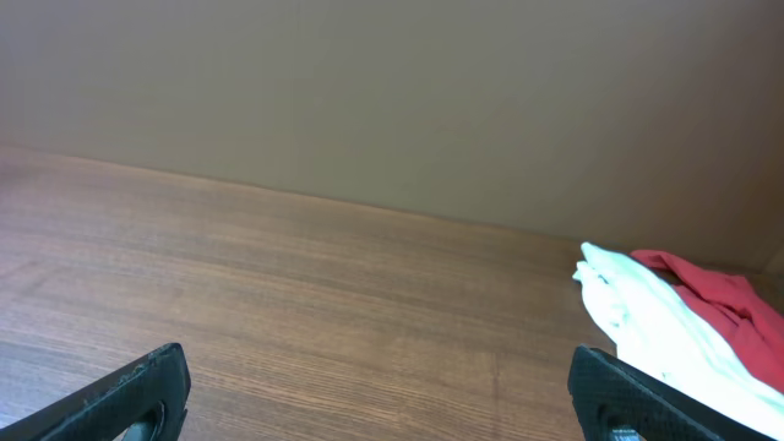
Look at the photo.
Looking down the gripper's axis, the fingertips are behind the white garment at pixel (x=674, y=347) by 0.217 meters.
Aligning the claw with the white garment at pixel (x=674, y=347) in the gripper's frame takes 0.267 meters right and 0.191 meters down.
